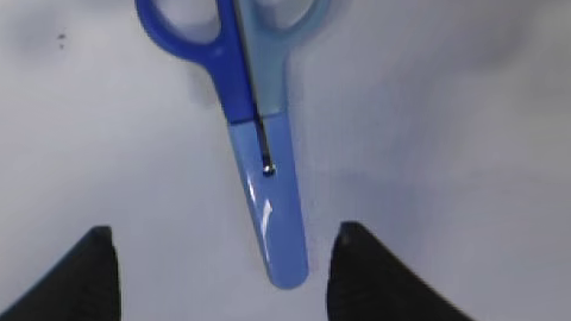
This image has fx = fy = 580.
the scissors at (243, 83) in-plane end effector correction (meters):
0.007 right / 0.014 up
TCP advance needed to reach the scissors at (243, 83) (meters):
0.055
